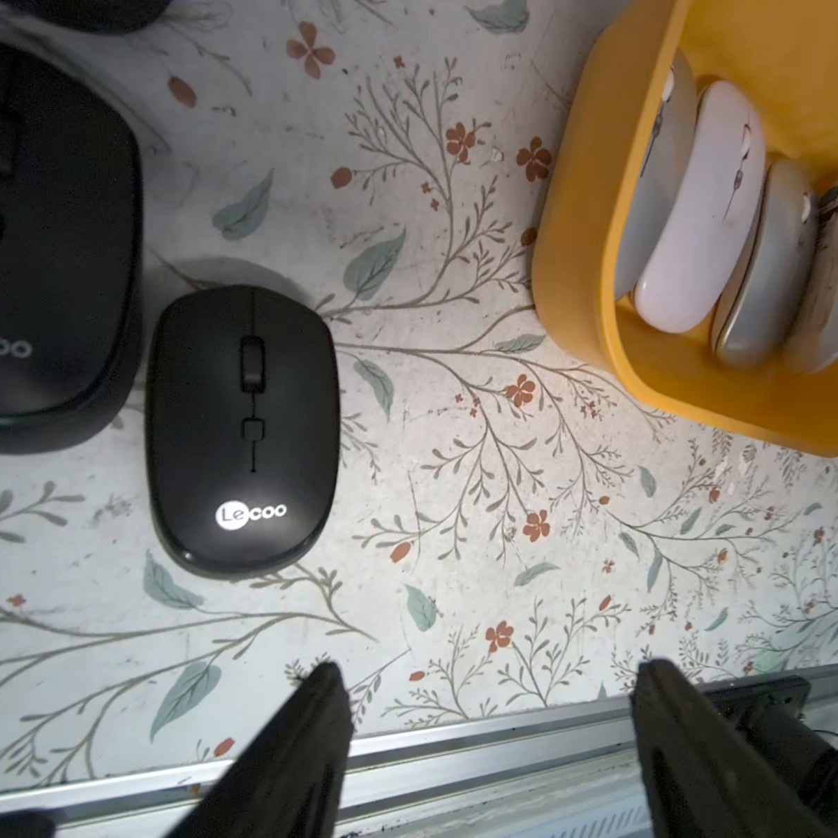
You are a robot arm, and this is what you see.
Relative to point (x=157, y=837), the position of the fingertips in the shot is higher.
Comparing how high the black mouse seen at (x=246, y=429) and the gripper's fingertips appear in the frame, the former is higher.
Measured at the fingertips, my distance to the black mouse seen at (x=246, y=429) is 10 cm.
